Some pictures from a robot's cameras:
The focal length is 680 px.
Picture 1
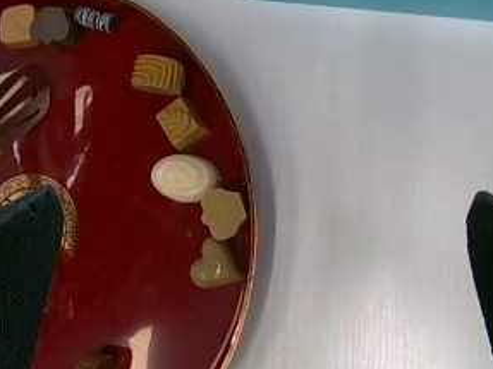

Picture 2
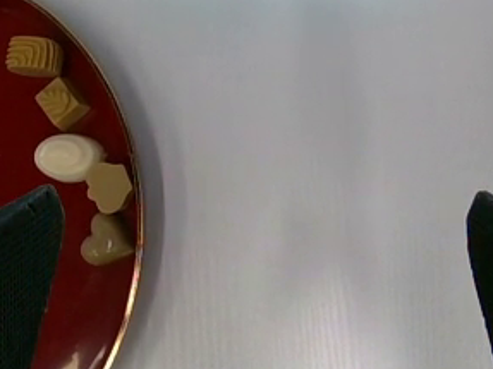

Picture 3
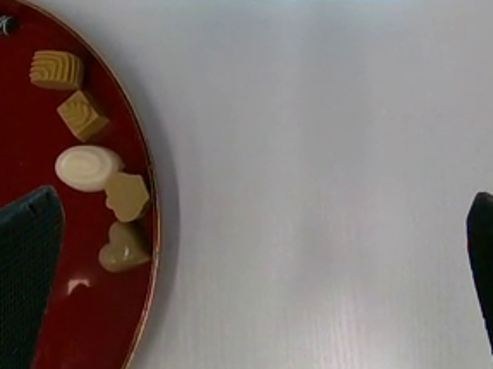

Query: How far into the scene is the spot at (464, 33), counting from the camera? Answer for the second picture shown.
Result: Around 13.4 inches.
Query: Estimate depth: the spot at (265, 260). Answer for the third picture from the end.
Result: 14.6 inches or so.
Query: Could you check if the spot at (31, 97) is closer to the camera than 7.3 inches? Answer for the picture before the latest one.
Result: no
